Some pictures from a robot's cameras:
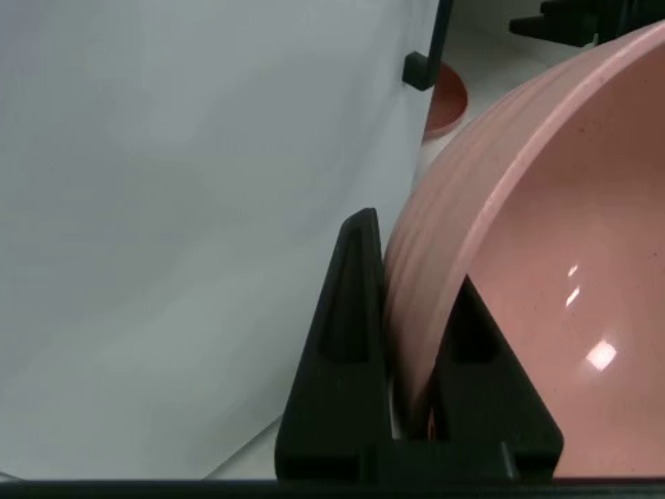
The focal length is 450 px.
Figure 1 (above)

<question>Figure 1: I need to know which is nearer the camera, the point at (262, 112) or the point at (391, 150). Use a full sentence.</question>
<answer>Comparing how far the point at (262, 112) and the point at (391, 150) are from the camera, the nearer is the point at (262, 112).</answer>
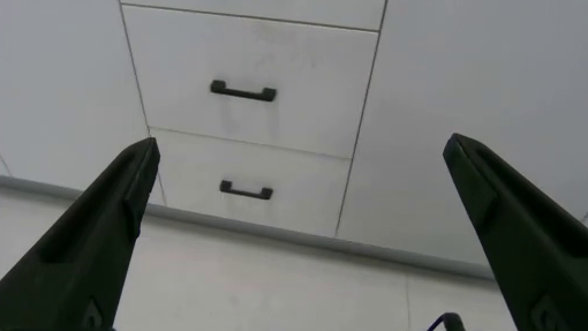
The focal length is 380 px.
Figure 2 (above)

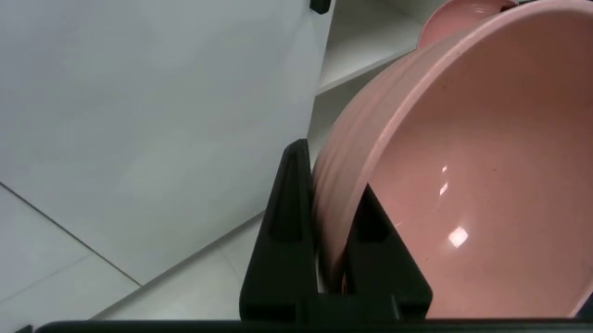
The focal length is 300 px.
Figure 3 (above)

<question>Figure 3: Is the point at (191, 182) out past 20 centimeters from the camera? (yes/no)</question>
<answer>yes</answer>
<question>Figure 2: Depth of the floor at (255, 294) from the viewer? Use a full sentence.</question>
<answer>The distance from the camera to the floor at (255, 294) is 78.1 centimeters.</answer>
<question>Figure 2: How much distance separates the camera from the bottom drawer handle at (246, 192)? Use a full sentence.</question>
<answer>The bottom drawer handle at (246, 192) appears at a camera distance of 71.3 centimeters.</answer>
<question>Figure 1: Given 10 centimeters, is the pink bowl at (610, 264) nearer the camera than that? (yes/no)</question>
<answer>no</answer>
